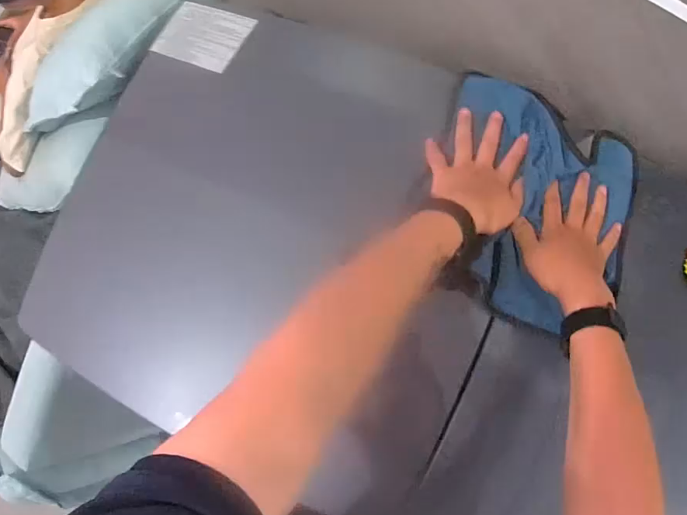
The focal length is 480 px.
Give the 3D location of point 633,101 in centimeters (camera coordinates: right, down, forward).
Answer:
(37.4, -20.1, 50.9)

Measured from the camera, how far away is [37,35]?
746 millimetres

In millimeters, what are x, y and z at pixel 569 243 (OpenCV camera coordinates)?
(244, -15, 476)

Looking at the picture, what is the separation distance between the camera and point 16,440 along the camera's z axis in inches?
27.85

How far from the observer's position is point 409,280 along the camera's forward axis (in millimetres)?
342

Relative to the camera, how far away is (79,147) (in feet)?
2.76

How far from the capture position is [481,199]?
48.2cm

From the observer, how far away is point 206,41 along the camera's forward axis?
58.4 centimetres

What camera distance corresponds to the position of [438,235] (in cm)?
38.4

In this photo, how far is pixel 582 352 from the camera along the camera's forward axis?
363mm

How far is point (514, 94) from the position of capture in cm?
52.6
